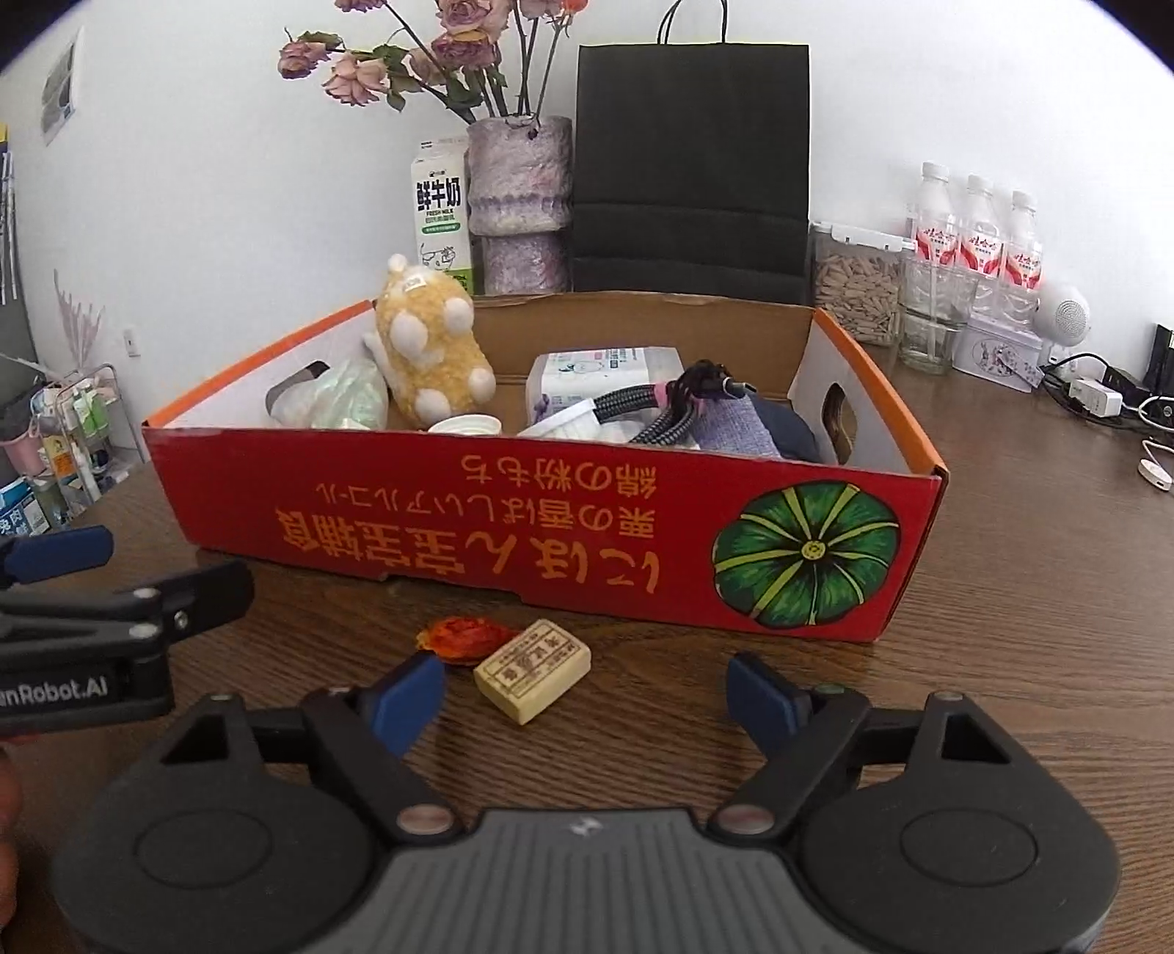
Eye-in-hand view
Question: Is the small paper-labelled block at (540, 664) over 10 millimetres wide? Yes or no?
Answer: yes

Question: Which way, up or down in the image, would the knitted lilac cloth at (731, 425) have to slide to end up at the small paper-labelled block at (540, 664)?
Answer: down

Question: To end up at the matt black paper bag at (690, 140), does the knitted lilac cloth at (731, 425) have to move farther from the camera or closer to it?
Answer: farther

Question: left or right: which way does the knitted lilac cloth at (731, 425) go to reach the small paper-labelled block at (540, 664)?
Answer: left

